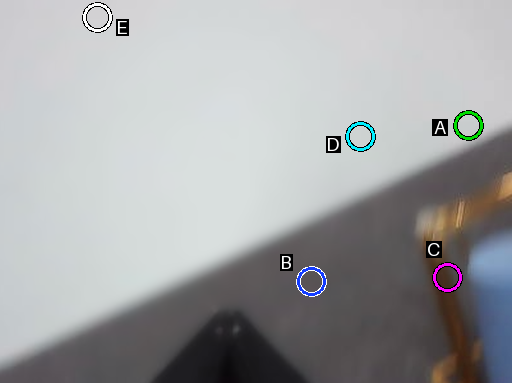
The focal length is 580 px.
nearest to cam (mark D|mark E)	mark E
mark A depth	894 mm
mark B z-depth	703 mm
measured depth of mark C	405 mm
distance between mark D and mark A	173 mm
